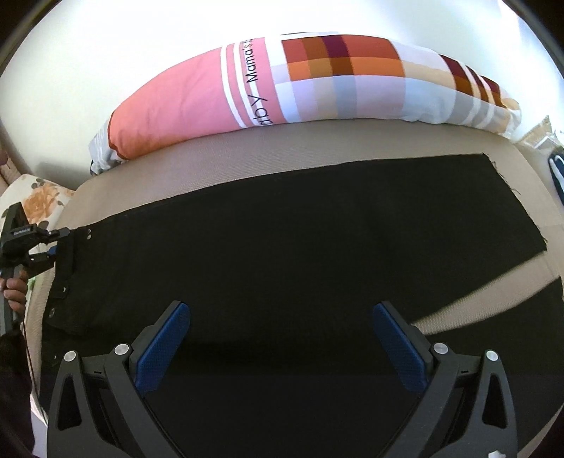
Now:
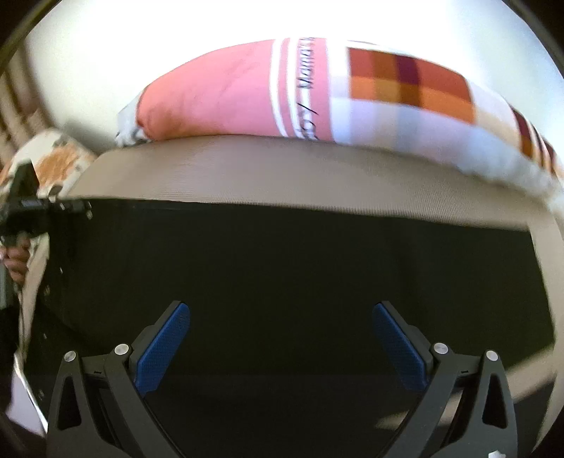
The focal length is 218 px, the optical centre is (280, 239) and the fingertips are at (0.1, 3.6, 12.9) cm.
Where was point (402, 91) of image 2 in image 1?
[333, 64]
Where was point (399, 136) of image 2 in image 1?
[339, 102]
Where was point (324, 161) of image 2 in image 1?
[280, 140]
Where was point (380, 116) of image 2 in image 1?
[319, 89]
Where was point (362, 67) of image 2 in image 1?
[296, 53]
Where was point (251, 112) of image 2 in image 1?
[211, 113]
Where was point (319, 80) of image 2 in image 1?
[263, 72]
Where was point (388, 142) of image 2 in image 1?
[331, 109]
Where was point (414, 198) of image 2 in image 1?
[364, 149]
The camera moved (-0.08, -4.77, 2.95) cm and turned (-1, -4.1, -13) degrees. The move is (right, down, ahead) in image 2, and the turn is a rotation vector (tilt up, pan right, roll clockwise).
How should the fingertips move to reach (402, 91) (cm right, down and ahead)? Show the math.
Match in image 1: (333, 64)
Lens distortion: too large to triangulate
Depth by eye ≈ 18.2 cm
Right of the camera ≈ 14.3 cm
Down from the camera ≈ -17.4 cm
Offset = (right, down, depth) - fingertips = (14.3, -17.4, 18.2) - (0.1, 3.6, 12.9) = (14.2, -21.0, 5.3) cm
Would closing now pinch that exact spot? no
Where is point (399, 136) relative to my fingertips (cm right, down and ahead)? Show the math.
Match in image 1: (339, 102)
Lens distortion: too large to triangulate
Depth by eye ≈ 22.8 cm
Right of the camera ≈ 15.3 cm
Down from the camera ≈ -13.4 cm
Offset = (right, down, depth) - fingertips = (15.3, -13.4, 22.8) - (0.1, 3.6, 12.9) = (15.2, -17.0, 9.9) cm
Would closing now pinch that exact spot? no
